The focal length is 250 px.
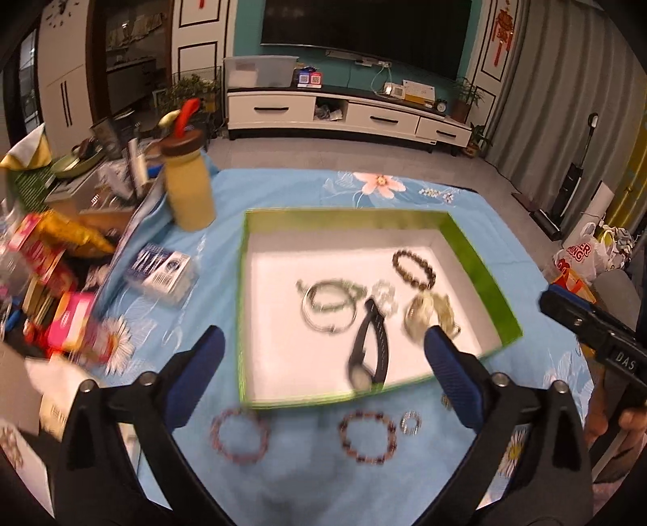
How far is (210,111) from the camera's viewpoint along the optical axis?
57.15 inches

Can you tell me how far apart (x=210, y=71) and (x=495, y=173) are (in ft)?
9.070

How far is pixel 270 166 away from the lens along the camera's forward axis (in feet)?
4.527

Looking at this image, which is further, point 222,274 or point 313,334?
point 222,274

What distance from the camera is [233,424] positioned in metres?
0.176

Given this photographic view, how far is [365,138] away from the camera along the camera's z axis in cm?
179.2

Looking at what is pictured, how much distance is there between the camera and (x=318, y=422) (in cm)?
19.0

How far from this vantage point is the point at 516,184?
6.071ft

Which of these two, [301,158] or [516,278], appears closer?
[516,278]

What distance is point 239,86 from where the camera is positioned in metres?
1.300

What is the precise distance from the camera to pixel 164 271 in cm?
24.2

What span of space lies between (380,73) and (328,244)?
1.998 metres

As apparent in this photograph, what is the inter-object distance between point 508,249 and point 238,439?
54.7cm

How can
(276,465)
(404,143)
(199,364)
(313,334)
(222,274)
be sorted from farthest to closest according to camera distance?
1. (404,143)
2. (222,274)
3. (313,334)
4. (276,465)
5. (199,364)

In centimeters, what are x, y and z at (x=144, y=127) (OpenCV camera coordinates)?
(-186.7, -134.5, 182.5)

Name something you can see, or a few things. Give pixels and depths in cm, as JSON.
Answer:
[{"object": "blue cloth", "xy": [283, 194], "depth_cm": 41.4}, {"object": "green box", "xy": [477, 267], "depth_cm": 26.7}]

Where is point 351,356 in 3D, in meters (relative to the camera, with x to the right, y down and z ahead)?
(0.028, 0.099, 0.232)

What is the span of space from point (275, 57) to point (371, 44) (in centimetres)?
77.8
